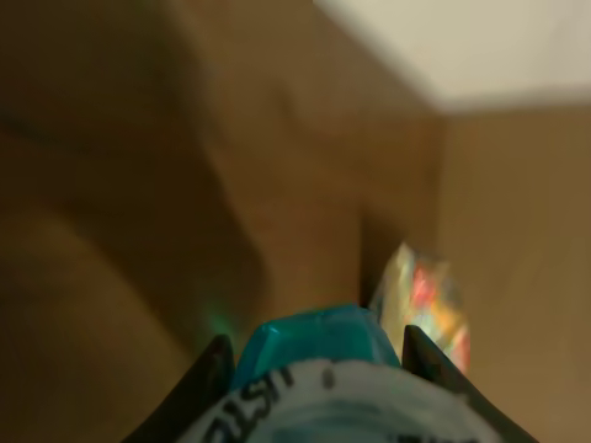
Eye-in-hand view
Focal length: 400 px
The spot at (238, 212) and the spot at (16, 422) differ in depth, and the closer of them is the spot at (16, 422).
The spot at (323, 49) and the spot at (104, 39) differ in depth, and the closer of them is the spot at (104, 39).
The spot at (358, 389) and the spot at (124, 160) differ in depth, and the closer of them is the spot at (358, 389).
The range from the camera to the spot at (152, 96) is 14 centimeters.
